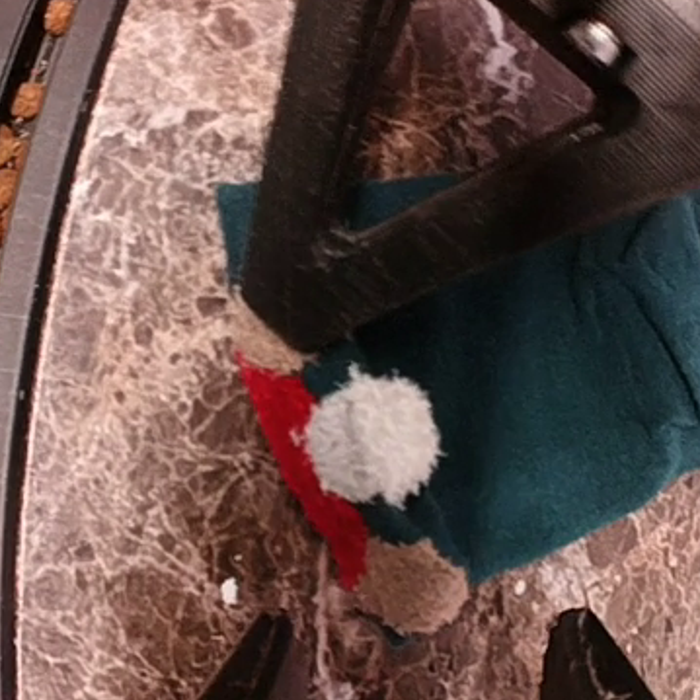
To crop this photo so the dark teal green sock seen at (593, 357) is cut out but the white pompom stays in, which side should be trimmed: right or left? -> right
If a sheet were pulled sideways across the picture so it covered the white pompom before the dark teal green sock seen at (593, 357), which side would it come from, right or left? -> left
